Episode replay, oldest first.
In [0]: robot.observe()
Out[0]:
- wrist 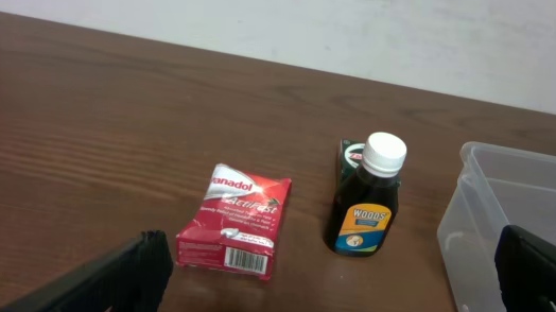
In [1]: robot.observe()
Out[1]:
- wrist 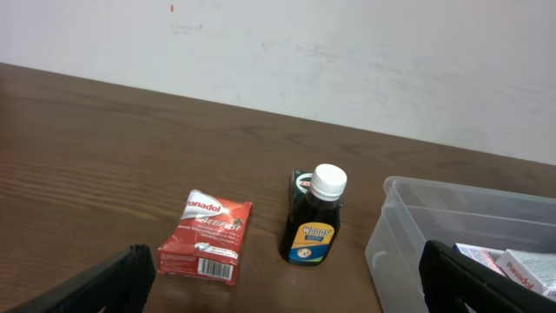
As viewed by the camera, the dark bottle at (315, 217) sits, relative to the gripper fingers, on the right.
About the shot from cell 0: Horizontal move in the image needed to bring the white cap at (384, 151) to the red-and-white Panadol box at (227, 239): left.
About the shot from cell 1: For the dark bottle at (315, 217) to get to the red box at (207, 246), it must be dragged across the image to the left.
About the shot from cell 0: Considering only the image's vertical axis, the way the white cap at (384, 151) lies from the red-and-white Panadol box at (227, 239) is up.
